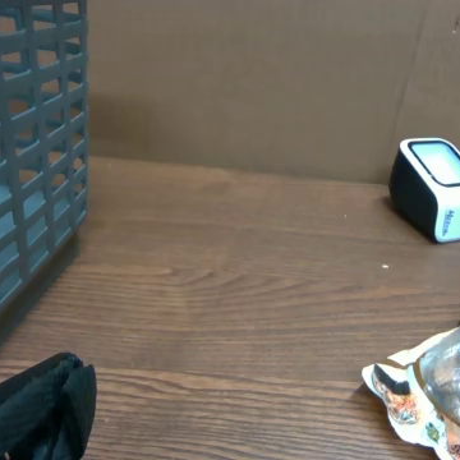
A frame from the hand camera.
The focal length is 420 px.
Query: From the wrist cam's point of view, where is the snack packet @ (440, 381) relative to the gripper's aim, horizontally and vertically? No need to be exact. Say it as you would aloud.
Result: Right by eleven centimetres and down by fifteen centimetres.
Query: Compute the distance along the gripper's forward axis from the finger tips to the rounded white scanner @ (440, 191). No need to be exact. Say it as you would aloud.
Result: Thirty-seven centimetres.
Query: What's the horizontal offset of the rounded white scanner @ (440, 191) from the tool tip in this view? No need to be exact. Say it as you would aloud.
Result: Right by eighteen centimetres.
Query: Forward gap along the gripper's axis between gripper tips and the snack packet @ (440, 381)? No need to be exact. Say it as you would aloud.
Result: Fourteen centimetres.
